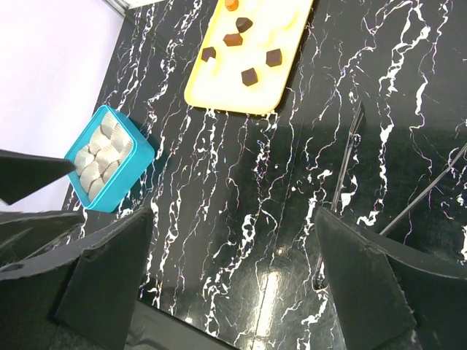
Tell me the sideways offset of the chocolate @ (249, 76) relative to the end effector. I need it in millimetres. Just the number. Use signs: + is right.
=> 27
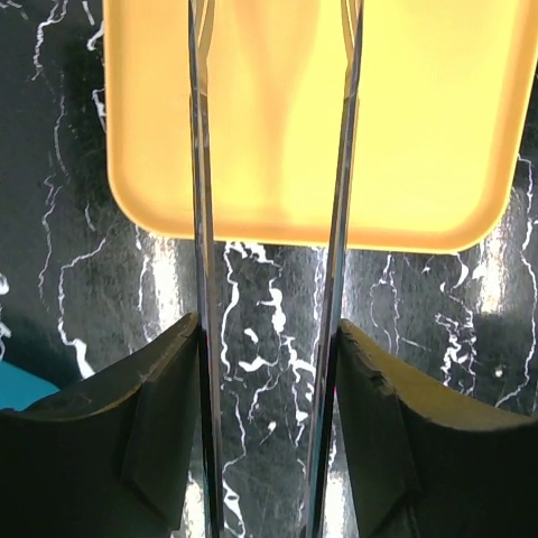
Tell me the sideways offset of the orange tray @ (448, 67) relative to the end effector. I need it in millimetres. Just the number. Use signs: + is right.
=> 94
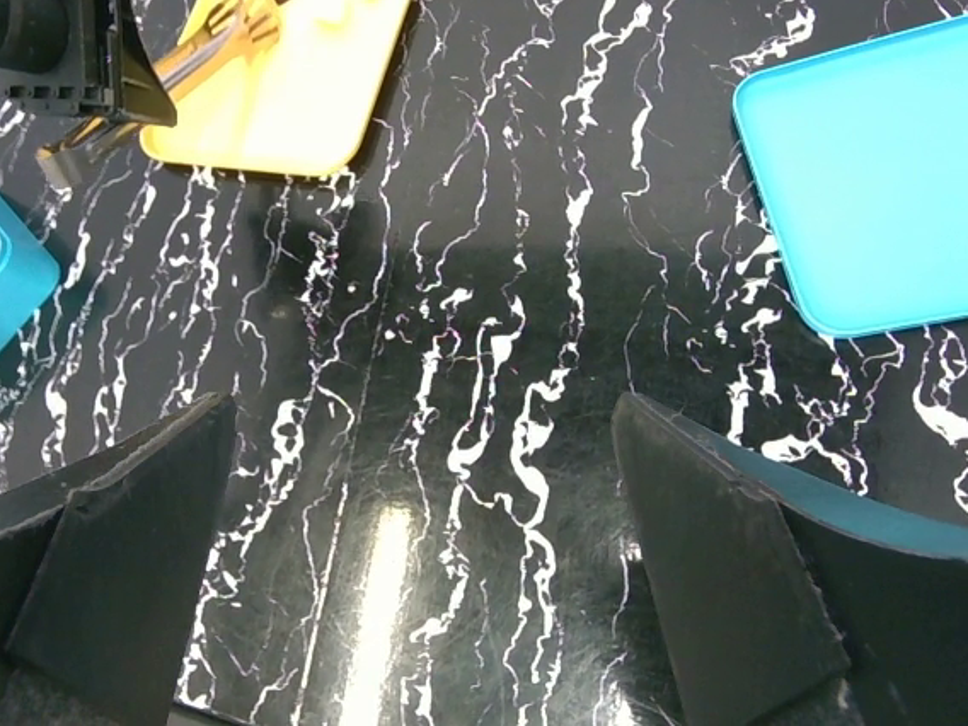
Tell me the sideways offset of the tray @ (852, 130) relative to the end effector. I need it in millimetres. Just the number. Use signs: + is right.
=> 267
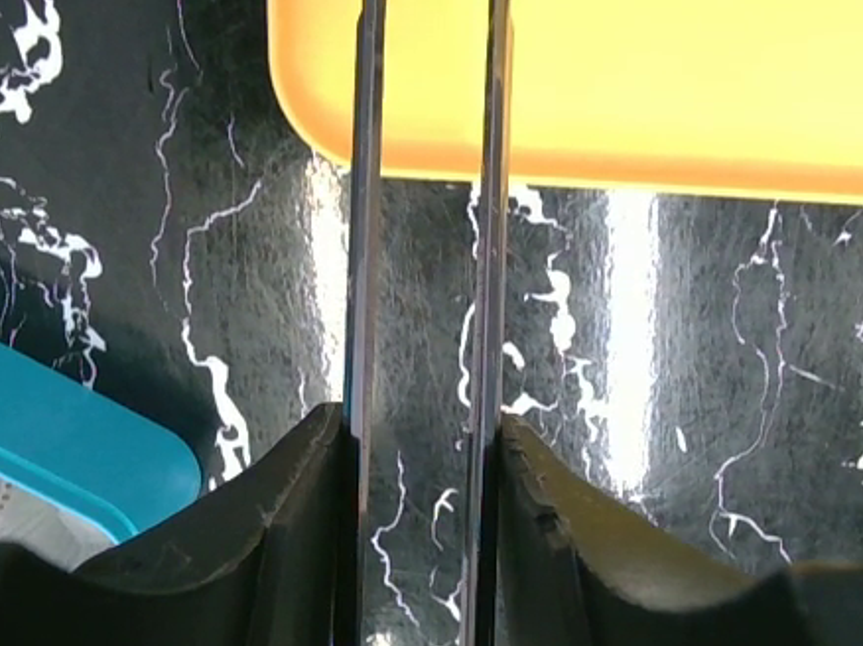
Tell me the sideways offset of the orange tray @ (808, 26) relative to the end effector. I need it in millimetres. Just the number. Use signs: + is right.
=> 113
